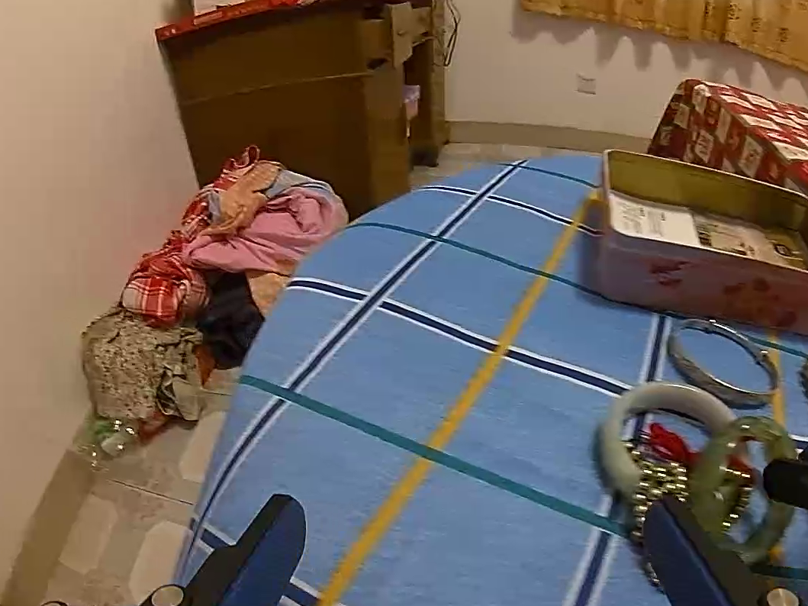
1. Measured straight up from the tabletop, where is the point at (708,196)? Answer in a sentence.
It's 1.2 in up.
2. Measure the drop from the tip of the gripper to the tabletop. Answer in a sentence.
I'd estimate 1.9 in.
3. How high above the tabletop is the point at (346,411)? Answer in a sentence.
Its height is 0.0 in.
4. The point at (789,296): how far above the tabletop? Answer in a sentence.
It's 1.2 in up.
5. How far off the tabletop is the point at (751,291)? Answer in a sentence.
Its height is 1.0 in.
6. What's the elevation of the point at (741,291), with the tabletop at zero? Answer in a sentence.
It's 0.9 in up.
